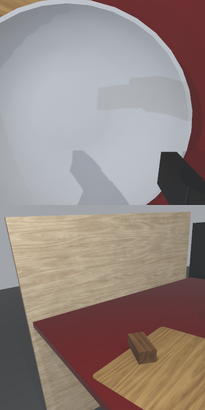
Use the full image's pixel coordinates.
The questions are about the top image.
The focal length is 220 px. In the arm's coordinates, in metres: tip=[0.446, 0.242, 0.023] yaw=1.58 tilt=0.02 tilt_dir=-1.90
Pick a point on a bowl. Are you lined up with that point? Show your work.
Bowl: at (69, 105)
Spot straight below the gripper: (75, 113)
Error right in the picture ≈ -0.007 m
Error up in the picture ≈ 0.008 m
Picture right, in the arm's axes = (cos(yaw), sin(yaw)) = (cos(1.58), sin(1.58)) = (-0.009, 1.000)
Picture up, in the arm's axes = (-sin(yaw), cos(yaw)) = (-1.000, -0.009)
Move = error right * picture right + error up * picture up = -0.007 * (-0.009, 1.000) + 0.008 * (-1.000, -0.009) = (-0.008, -0.007) m
New position = tip + move = (0.446, 0.242) + (-0.008, -0.007) = (0.438, 0.235) m
Length of the move = sqrt((-0.008)^2 + (-0.007)^2) = 0.011 m
Lined up (within 0.02 m)? 0.011 < 0.02, so yes
